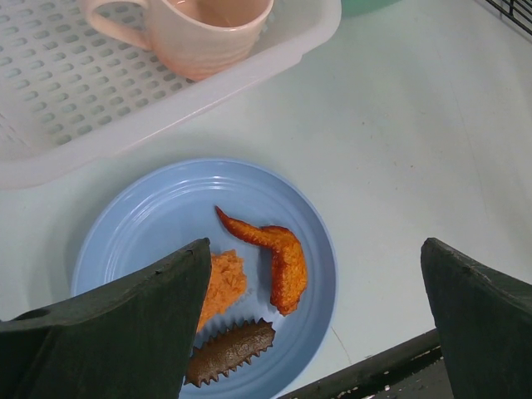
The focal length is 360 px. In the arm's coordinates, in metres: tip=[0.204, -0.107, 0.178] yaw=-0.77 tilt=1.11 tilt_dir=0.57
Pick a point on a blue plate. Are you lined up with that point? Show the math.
Blue plate: at (155, 209)
Spot straight below the gripper: (238, 256)
Gap right in the image ~ -0.063 m
Gap up in the image ~ 0.036 m
Image right, in the arm's axes = (cos(yaw), sin(yaw)) = (cos(-0.77), sin(-0.77)) = (0.718, -0.696)
Image up, in the arm's axes = (-sin(yaw), cos(yaw)) = (0.696, 0.718)
Move = gap right * image right + gap up * image up = -0.063 * (0.718, -0.696) + 0.036 * (0.696, 0.718) = (-0.020, 0.070) m
Goal = tip + move = (0.204, -0.107) + (-0.020, 0.070) = (0.184, -0.037) m
Distance to move = sqrt((-0.020)**2 + 0.070**2) = 0.073 m
Lined up (within 0.02 m)? 0.073 >= 0.02, so no
